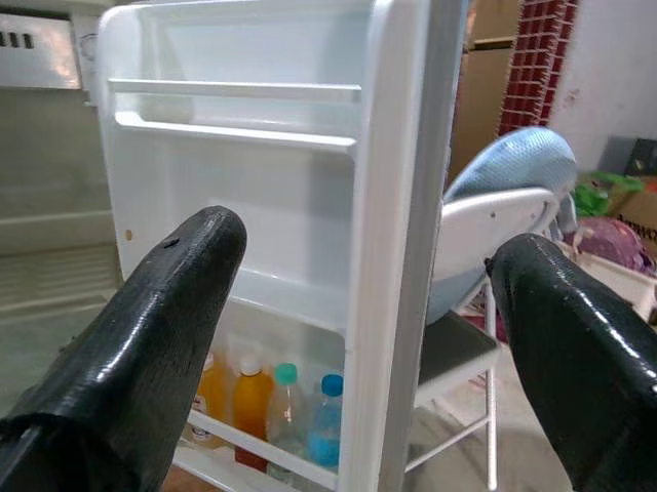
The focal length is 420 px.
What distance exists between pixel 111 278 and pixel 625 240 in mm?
1335

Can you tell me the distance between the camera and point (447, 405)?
1150mm

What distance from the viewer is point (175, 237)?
0.294ft

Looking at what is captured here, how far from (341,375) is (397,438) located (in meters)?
0.115

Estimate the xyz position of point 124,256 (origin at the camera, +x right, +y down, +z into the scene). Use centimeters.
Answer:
(-27.3, 2.3, 55.7)

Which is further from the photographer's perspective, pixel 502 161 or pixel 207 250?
pixel 502 161

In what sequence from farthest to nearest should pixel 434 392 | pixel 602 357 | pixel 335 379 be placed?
pixel 434 392, pixel 335 379, pixel 602 357

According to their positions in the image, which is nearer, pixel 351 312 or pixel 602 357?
pixel 602 357

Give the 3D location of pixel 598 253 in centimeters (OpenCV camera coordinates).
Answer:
(80.8, 4.2, 125.2)

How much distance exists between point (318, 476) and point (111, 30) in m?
0.579

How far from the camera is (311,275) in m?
0.498

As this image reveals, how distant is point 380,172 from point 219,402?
44.5cm

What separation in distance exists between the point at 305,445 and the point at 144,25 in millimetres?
549

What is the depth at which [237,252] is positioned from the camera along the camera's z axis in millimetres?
95

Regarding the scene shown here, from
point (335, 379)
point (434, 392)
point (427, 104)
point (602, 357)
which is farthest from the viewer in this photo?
point (434, 392)

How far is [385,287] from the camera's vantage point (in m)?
0.433

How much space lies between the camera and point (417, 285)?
455mm

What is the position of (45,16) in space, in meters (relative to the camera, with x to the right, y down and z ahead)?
(-0.383, -0.301, 0.567)

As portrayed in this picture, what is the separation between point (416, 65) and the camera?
0.368m

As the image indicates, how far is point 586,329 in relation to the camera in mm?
66

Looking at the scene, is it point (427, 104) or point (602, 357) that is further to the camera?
point (427, 104)

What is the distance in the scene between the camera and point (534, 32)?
1342 mm

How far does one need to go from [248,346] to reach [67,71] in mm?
476
